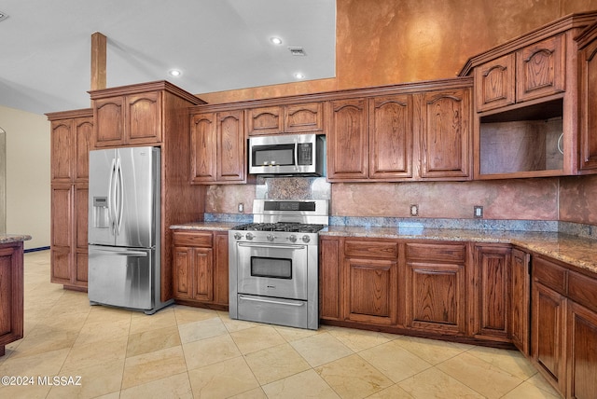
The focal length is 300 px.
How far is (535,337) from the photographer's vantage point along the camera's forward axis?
1.99m

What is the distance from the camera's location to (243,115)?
346 centimetres

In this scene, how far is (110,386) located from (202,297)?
134 centimetres

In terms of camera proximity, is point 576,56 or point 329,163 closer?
point 576,56

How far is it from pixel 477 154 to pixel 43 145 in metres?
8.31

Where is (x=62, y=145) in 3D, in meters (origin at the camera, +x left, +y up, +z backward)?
(3.15, 0.71, -3.95)

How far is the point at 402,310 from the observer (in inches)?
102

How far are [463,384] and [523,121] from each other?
2.40m

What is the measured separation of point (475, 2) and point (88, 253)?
521 cm

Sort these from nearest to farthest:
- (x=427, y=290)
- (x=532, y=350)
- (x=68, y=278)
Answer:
(x=532, y=350)
(x=427, y=290)
(x=68, y=278)

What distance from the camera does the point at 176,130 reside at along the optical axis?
3.44 meters

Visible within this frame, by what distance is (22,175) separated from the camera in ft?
20.6

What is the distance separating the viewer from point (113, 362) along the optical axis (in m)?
2.21

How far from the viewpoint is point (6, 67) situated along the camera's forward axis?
15.1ft

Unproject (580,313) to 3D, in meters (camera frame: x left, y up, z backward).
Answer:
(-1.48, -0.60, -1.55)

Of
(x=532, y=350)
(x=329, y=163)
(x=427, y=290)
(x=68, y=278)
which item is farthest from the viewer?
(x=68, y=278)

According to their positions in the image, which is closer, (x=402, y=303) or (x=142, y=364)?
(x=142, y=364)

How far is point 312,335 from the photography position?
267cm

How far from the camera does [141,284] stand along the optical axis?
3.17 meters

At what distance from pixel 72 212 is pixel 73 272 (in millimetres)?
793

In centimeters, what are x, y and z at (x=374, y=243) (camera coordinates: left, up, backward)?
(-68, -40, -266)

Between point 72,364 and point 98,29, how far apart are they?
13.3 ft

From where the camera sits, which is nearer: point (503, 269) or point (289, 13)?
point (503, 269)
